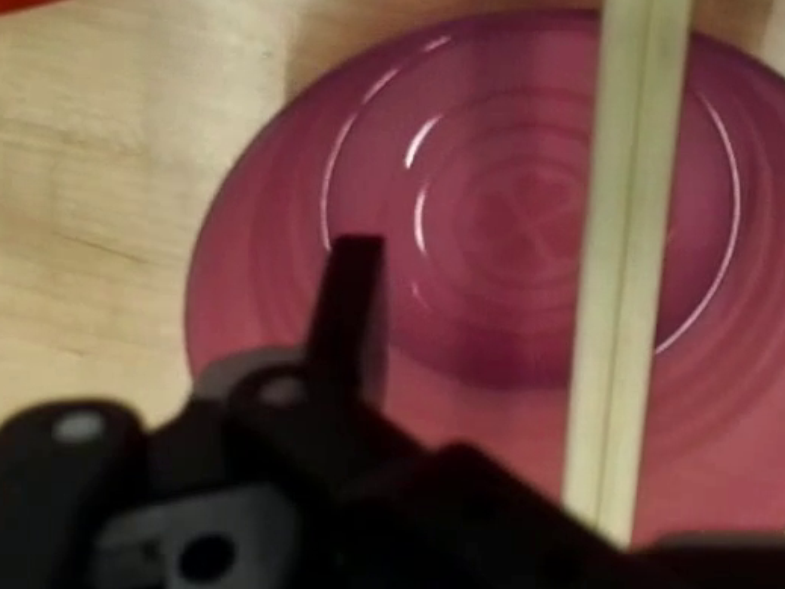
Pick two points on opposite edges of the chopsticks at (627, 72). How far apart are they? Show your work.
True size ≈ 1.2 cm
Endpoints: (597, 70), (682, 77)
Apparent size = √((682 - 597)² + (77 - 70)²) = 85 px
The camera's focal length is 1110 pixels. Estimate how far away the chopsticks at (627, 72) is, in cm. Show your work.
Distance from the camera = focal length · true size / apparent size = 1110 · 1.2 / 85 = 15.7 cm
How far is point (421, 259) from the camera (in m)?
0.23
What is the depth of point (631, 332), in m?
0.17
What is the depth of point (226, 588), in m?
0.11
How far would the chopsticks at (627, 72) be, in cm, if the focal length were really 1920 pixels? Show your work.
Distance from the camera = focal length · true size / apparent size = 1920 · 1.2 / 85 = 27.1 cm
